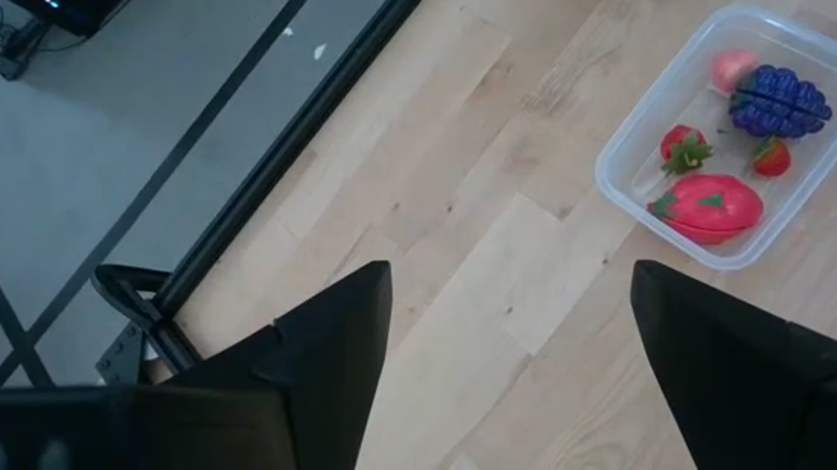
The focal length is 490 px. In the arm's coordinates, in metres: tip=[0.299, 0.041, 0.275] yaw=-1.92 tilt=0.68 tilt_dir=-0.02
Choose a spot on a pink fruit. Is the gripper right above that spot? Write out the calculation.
Pink fruit: at (732, 61)
Where the gripper would land: (583, 327)
Error right in the image ≈ 0.124 m
Error up in the image ≈ 0.189 m
Image right, in the arm's axes = (cos(yaw), sin(yaw)) = (cos(-1.92), sin(-1.92)) = (-0.342, -0.940)
Image up, in the arm's axes = (-sin(yaw), cos(yaw)) = (0.940, -0.342)
Move = error right × image right + error up × image up = 0.124 × (-0.342, -0.940) + 0.189 × (0.940, -0.342) = (0.135, -0.181) m
Target = tip + move = (0.299, 0.041) + (0.135, -0.181) = (0.434, -0.140) m
Distance to move = √(0.135² + (-0.181)²) = 0.226 m
Lined up (within 0.02 m)? 0.226 ≥ 0.02, so no
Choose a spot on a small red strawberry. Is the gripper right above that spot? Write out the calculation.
Small red strawberry: at (773, 158)
Where the gripper would land: (583, 327)
Error right in the image ≈ 0.141 m
Error up in the image ≈ 0.112 m
Image right, in the arm's axes = (cos(yaw), sin(yaw)) = (cos(-1.92), sin(-1.92)) = (-0.342, -0.940)
Image up, in the arm's axes = (-sin(yaw), cos(yaw)) = (0.940, -0.342)
Move = error right × image right + error up × image up = 0.141 × (-0.342, -0.940) + 0.112 × (0.940, -0.342) = (0.057, -0.171) m
Target = tip + move = (0.299, 0.041) + (0.057, -0.171) = (0.356, -0.130) m
Distance to move = √(0.057² + (-0.171)²) = 0.180 m
Lined up (within 0.02 m)? 0.180 ≥ 0.02, so no
